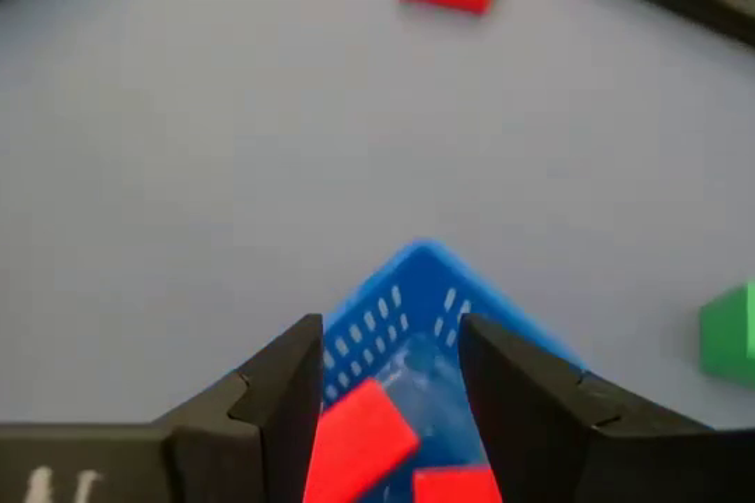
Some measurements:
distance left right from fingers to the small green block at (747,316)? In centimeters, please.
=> Right 12.8 cm.
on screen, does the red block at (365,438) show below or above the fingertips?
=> Below.
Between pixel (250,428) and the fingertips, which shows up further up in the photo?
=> The fingertips.
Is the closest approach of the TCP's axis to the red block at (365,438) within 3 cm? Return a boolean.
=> False
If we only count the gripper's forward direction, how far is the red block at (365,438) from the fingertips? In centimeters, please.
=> 2.4 cm.
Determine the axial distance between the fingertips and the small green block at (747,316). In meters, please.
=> 0.042 m.
